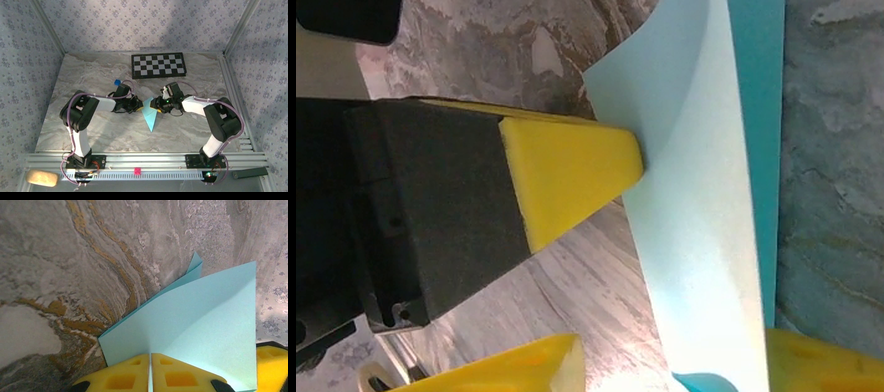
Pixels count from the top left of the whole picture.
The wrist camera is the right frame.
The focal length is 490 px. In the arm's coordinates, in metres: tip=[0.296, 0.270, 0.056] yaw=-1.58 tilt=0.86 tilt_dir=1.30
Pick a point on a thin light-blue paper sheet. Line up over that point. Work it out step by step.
Thin light-blue paper sheet: pixel (699, 244)
Spot straight below the gripper: (789, 284)
Offset right in the picture ~ -0.028 m
Offset up in the picture ~ 0.004 m
Picture right, in the arm's axes = (cos(yaw), sin(yaw)) = (cos(-1.58), sin(-1.58)) = (-0.009, -1.000)
Picture up, in the arm's axes = (-sin(yaw), cos(yaw)) = (1.000, -0.009)
Move = offset right * picture right + offset up * picture up = -0.028 * (-0.009, -1.000) + 0.004 * (1.000, -0.009) = (0.004, 0.028) m
Goal = tip + move = (0.296, 0.270) + (0.004, 0.028) = (0.300, 0.298) m
Length of the move = sqrt(0.004**2 + 0.028**2) = 0.028 m
Lined up already (within 0.02 m)? 0.028 >= 0.02, so no
